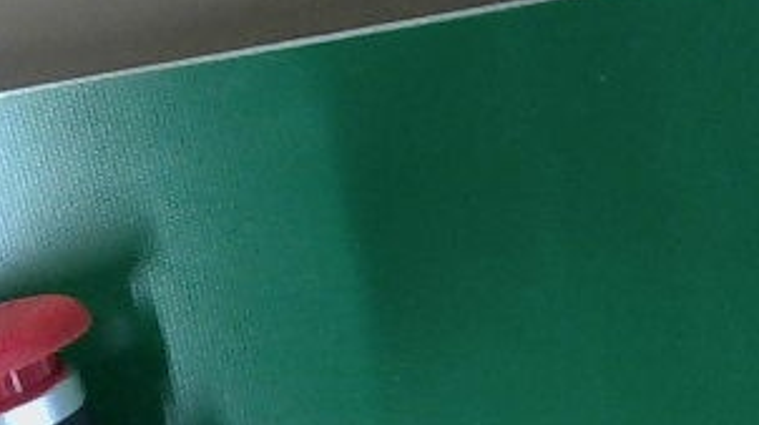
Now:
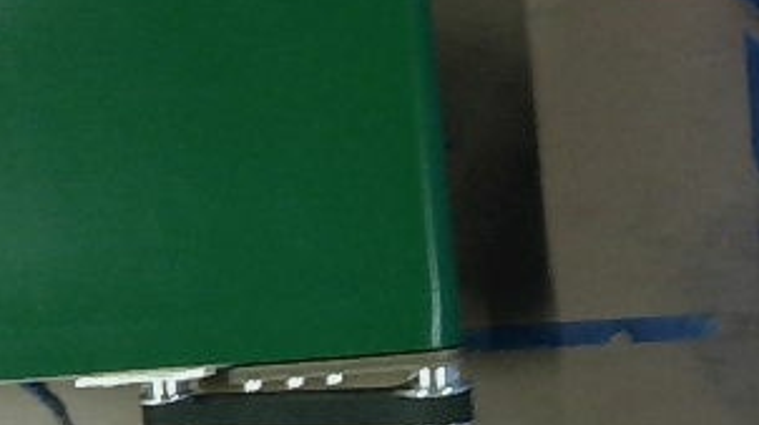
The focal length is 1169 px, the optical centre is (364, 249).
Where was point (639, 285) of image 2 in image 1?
out of view
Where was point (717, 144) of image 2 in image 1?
out of view
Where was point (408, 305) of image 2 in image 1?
out of view
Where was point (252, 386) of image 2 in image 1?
out of view
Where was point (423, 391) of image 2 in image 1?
out of view
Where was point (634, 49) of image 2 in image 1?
out of view
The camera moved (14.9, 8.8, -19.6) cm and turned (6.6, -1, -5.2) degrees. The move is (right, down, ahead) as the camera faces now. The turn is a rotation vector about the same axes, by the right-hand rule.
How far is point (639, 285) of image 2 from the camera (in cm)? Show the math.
Match in image 1: out of view, so can't triangulate
Depth by eye ≈ 46.1 cm
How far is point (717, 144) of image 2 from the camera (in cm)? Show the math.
Match in image 1: out of view, so can't triangulate
Depth by eye ≈ 45.8 cm
